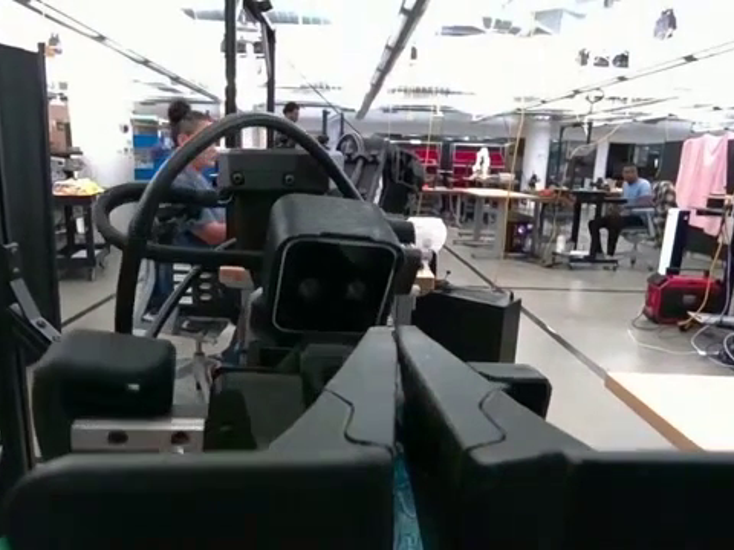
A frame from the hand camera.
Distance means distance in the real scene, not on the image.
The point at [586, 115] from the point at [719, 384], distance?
4.76 meters.
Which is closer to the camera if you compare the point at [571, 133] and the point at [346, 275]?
The point at [346, 275].
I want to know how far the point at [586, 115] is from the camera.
5.01 meters.
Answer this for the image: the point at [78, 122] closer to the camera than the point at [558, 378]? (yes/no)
No.
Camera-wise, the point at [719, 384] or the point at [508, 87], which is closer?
The point at [719, 384].
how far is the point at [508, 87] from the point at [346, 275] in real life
5.28 meters.
